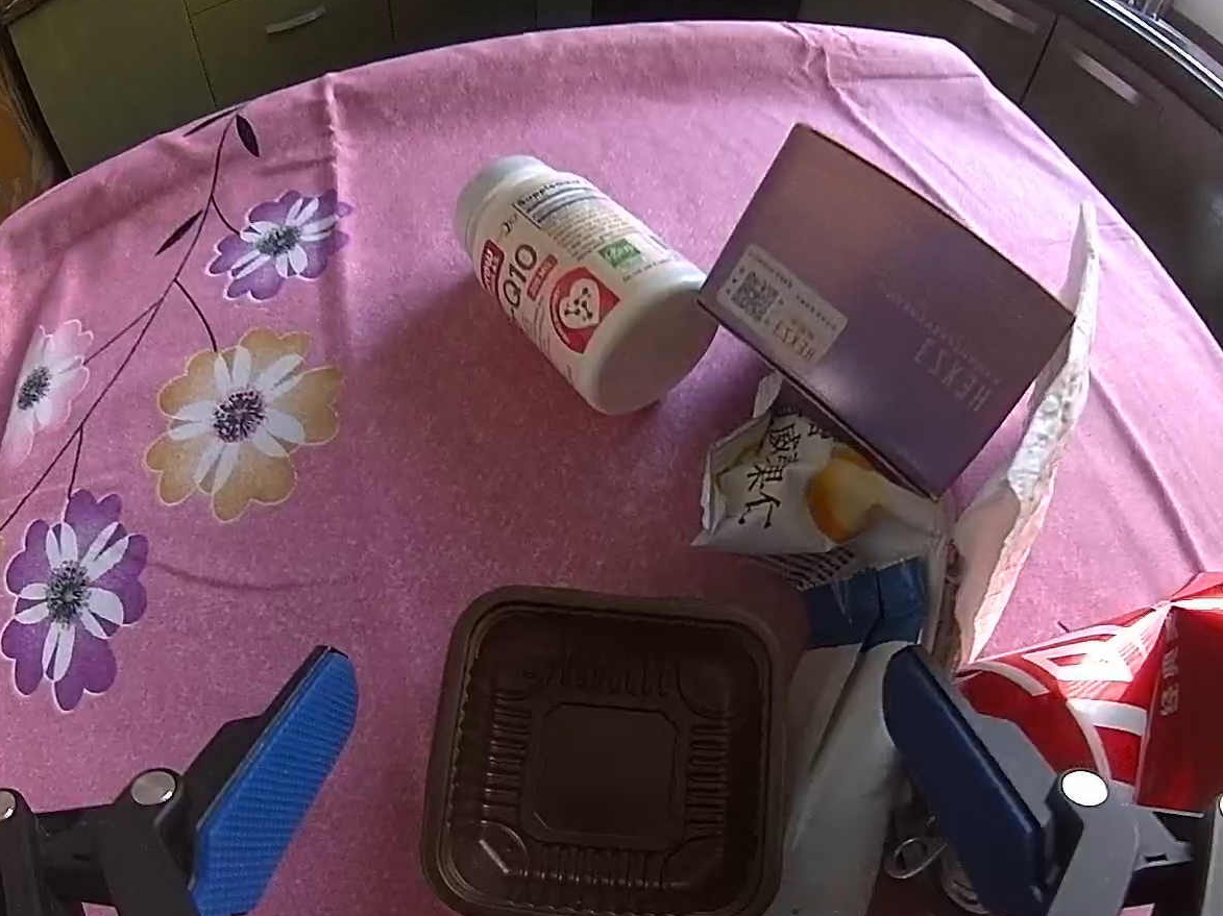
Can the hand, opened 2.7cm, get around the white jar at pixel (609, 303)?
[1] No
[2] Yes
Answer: [1]
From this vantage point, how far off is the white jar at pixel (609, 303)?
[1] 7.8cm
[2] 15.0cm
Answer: [2]
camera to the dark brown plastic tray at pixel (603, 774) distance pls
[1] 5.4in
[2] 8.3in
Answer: [1]
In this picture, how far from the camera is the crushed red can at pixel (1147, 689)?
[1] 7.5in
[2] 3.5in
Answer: [2]
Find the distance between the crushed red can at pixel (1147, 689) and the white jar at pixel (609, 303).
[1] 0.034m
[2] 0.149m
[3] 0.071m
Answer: [2]
